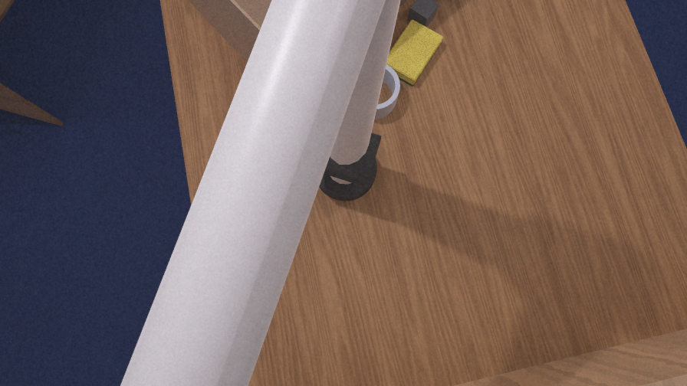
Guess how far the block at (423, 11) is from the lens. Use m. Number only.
0.844
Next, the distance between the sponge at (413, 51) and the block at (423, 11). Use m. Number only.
0.079
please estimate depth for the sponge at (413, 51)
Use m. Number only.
0.839
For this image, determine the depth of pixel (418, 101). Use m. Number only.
0.847
